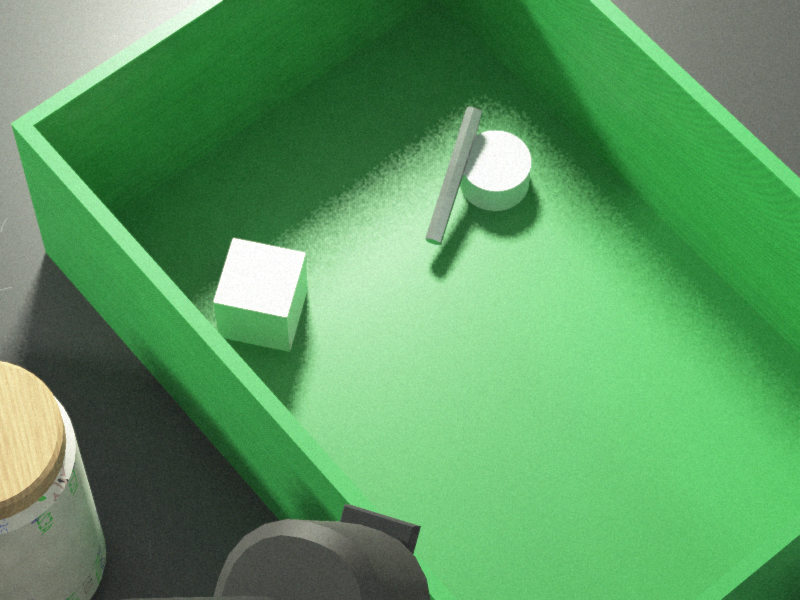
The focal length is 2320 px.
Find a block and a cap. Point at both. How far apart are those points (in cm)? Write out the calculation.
Block: pixel (261, 294), depth ~ 112.4 cm
Cap: pixel (496, 171), depth ~ 117.6 cm
Offset across the image ~ 13.2 cm
Depth offset = 117.6 - 112.4 = 5.2 cm
Straight-line distance = sqrt(offset across the image**2 + depth offset**2) = sqrt(13.2**2 + 5.2**2) = 14.2 cm
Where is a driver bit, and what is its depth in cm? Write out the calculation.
Pixel: (453, 176)
Edge pixels: (432, 243), (475, 108)
Apparent span = sqrt((475 - 432)**2 + (243 - 108)**2) = 142 px
Real span ~ 7.3 cm
Distance from the camera = focal length * real span / apparent span = 2320 * 7.3 / 142 = 119.3 cm
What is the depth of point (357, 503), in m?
0.984
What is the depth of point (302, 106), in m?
1.219
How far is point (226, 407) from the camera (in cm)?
106.2
